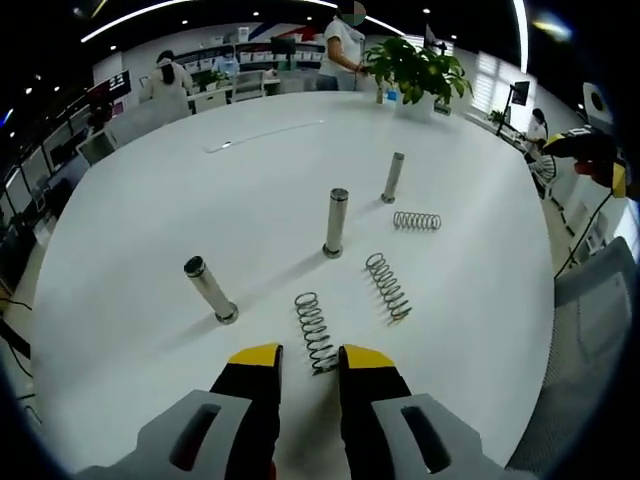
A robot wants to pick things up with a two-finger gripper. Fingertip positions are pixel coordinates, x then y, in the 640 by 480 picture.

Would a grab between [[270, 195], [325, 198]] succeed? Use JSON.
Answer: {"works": false, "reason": "misses"}

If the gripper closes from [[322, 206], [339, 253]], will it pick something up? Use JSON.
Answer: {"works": true}

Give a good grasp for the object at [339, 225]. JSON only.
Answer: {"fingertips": [[320, 221], [351, 230]]}

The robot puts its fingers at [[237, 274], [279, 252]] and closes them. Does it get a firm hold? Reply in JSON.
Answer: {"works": false, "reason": "misses"}

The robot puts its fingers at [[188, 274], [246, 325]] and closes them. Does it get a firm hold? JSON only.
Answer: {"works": true}

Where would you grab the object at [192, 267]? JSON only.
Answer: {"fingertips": [[212, 313], [216, 279]]}

